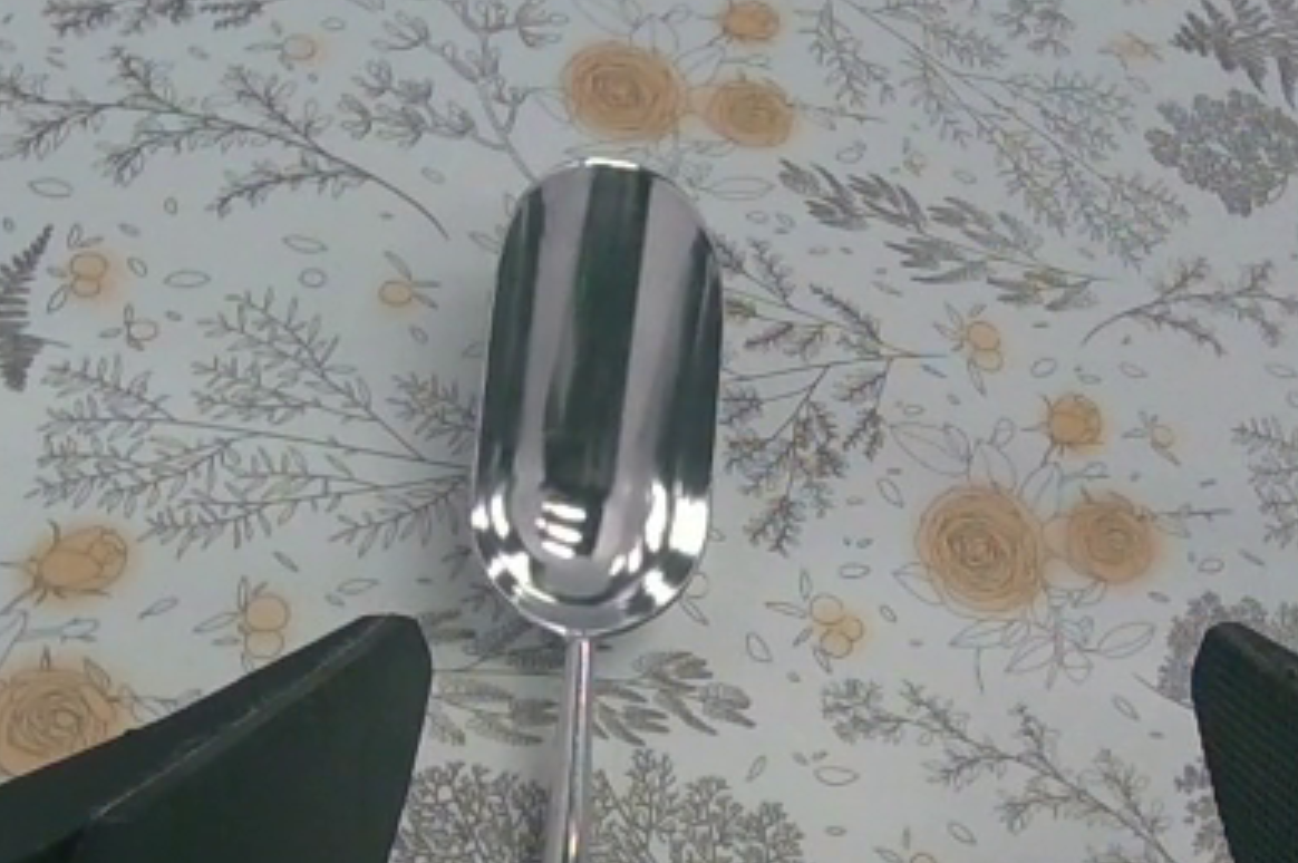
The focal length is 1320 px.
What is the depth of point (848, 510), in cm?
37.1
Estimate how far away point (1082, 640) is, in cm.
37.3
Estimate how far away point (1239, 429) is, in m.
0.419
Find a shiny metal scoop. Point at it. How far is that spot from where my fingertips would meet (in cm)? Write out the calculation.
Where the fingertips would meet: pixel (801, 653), depth ≈ 14.9 cm
Shiny metal scoop: pixel (607, 322), depth ≈ 30.7 cm
Forward = object depth − fingertip depth = 30.7 − 14.9 = 15.8 cm
Right of the fingertips ≈ -4.7 cm
Down from the fingertips ≈ -5.8 cm
Straight-line distance = √(forward² + right² + down²) = √(15.8² + (-4.7)² + (-5.8)²) = 17.5 cm
